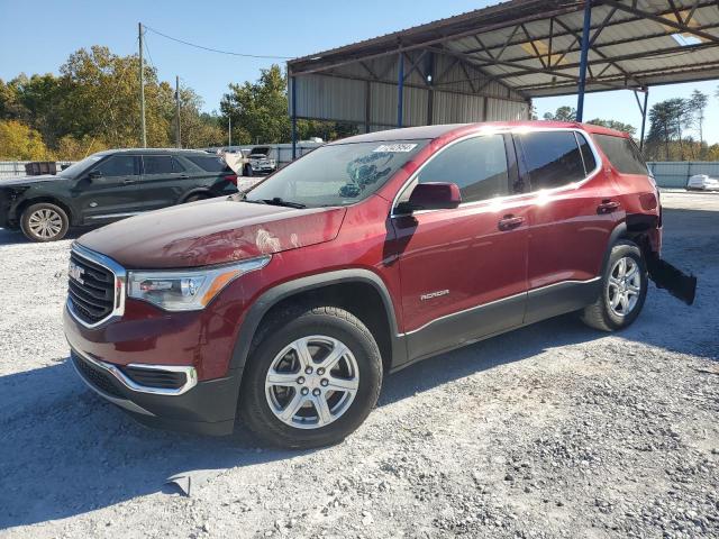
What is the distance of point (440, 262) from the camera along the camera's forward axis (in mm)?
3189

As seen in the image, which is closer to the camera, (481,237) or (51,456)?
(51,456)

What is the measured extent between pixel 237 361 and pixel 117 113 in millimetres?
44726

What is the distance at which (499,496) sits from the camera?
2.43m

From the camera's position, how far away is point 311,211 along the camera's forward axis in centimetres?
293

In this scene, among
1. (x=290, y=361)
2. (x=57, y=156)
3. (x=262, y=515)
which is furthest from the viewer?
(x=57, y=156)

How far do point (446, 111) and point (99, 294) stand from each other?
25.6 m

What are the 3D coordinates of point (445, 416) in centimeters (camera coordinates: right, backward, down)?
(52, -320, 89)

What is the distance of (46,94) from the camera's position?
5603cm

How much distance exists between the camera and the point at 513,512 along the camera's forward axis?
232 centimetres

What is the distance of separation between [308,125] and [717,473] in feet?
211

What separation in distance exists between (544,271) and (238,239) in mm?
2303

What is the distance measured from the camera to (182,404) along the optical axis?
2.50 meters

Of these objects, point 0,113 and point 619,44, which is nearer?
point 619,44

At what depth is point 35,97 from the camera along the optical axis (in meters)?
58.9

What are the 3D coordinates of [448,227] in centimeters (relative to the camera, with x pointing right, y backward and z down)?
(55, -324, -26)

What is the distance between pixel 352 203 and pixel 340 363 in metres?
0.90

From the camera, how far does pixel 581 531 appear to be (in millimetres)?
2197

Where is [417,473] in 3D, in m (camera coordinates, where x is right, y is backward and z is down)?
(0.29, -2.62, 1.01)

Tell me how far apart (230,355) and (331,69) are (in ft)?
69.2

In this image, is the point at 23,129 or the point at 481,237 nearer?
the point at 481,237

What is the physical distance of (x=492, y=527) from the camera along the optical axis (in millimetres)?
2225

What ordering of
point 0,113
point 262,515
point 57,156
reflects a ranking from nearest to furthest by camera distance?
point 262,515 → point 57,156 → point 0,113
